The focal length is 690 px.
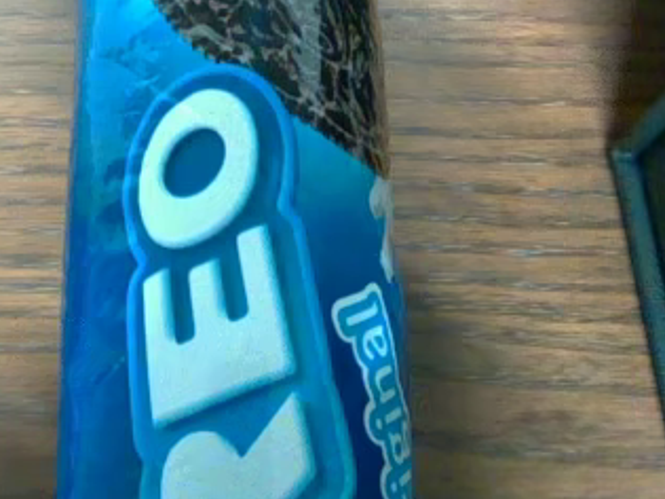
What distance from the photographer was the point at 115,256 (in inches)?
2.54

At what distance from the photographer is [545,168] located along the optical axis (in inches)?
5.11

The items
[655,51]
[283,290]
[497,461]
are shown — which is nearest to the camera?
[283,290]

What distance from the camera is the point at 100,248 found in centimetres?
6.5

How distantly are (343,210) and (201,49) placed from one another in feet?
0.070

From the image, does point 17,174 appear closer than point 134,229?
No

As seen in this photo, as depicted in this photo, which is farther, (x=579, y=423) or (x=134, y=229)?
(x=579, y=423)

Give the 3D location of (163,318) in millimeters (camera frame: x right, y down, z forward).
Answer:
(-16, 7, 64)

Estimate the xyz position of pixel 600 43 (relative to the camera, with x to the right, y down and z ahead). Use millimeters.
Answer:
(50, -39, 142)

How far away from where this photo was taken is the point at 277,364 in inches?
2.50

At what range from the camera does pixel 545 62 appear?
13.9cm

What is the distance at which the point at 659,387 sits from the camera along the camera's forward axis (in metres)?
0.116

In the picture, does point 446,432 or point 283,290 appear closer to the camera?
point 283,290

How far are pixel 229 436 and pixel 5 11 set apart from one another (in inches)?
4.21

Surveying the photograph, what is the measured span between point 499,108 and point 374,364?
81mm

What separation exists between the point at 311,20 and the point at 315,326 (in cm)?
3.2

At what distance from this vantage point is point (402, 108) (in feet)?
0.429

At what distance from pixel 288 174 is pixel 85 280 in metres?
0.022

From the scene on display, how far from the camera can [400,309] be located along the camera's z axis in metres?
0.070

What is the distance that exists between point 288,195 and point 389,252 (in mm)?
12

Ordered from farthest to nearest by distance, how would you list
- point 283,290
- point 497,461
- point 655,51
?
point 655,51 > point 497,461 > point 283,290

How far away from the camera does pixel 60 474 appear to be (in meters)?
0.062

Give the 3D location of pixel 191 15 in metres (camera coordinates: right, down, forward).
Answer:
(-0.014, -0.023, 0.069)
